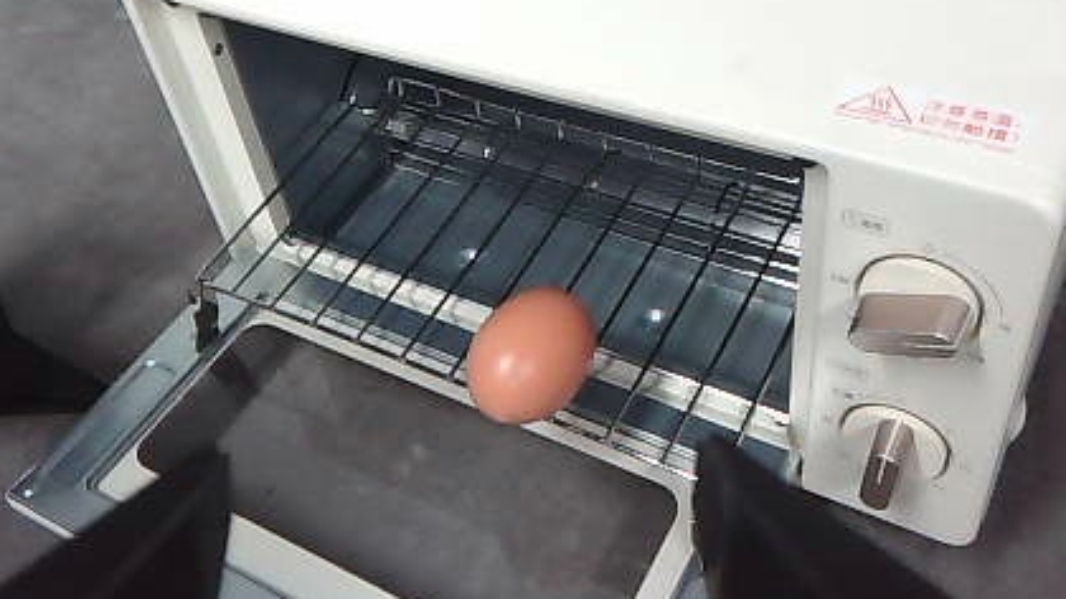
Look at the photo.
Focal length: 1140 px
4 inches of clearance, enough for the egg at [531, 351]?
Yep
